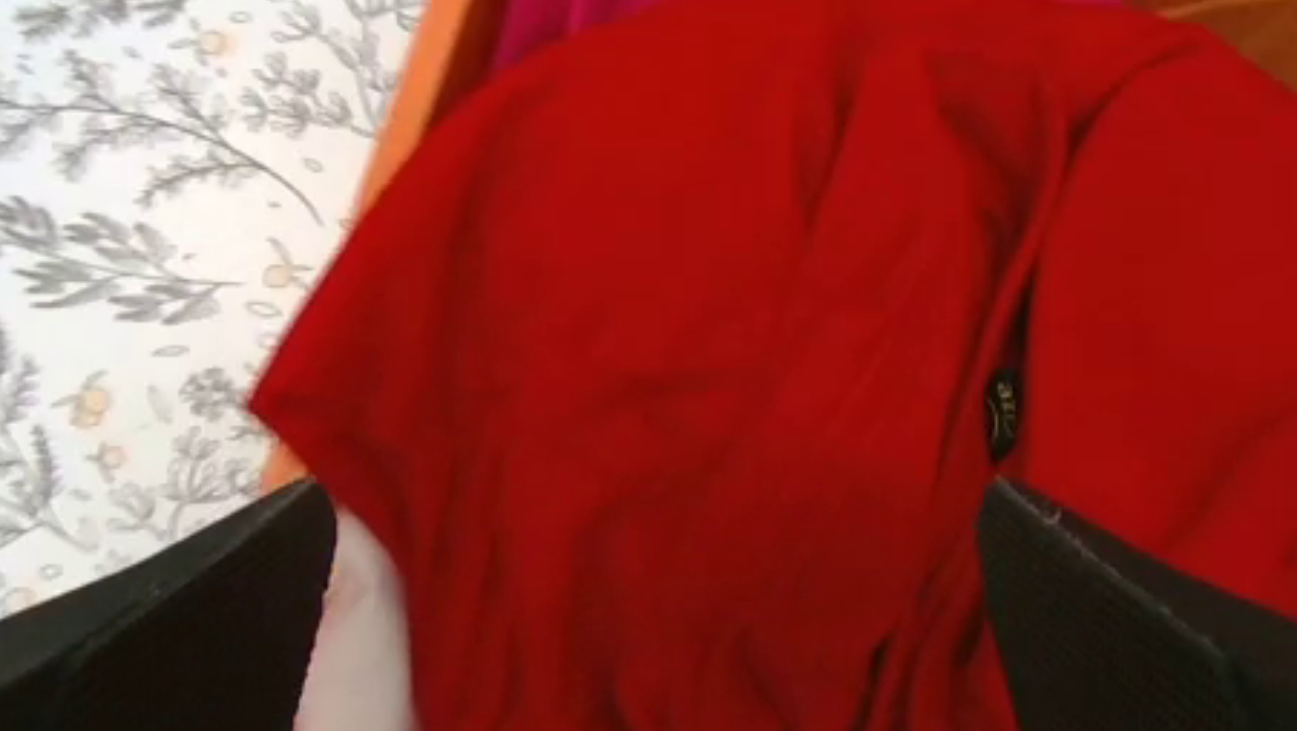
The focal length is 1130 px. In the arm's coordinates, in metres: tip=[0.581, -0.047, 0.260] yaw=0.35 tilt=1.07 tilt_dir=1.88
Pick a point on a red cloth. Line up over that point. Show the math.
Red cloth: pixel (639, 366)
Going straight down, the gripper lands at: (630, 526)
Error right in the image ~ 0.002 m
Error up in the image ~ 0.028 m
Image right, in the arm's axes = (cos(yaw), sin(yaw)) = (cos(0.35), sin(0.35)) = (0.939, 0.343)
Image up, in the arm's axes = (-sin(yaw), cos(yaw)) = (-0.343, 0.939)
Move = error right * image right + error up * image up = 0.002 * (0.939, 0.343) + 0.028 * (-0.343, 0.939) = (-0.008, 0.027) m
Goal = tip + move = (0.581, -0.047) + (-0.008, 0.027) = (0.573, -0.020) m
Distance to move = sqrt((-0.008)**2 + 0.027**2) = 0.028 m
Lined up before moving (within 0.02 m)? 0.028 >= 0.02, so no
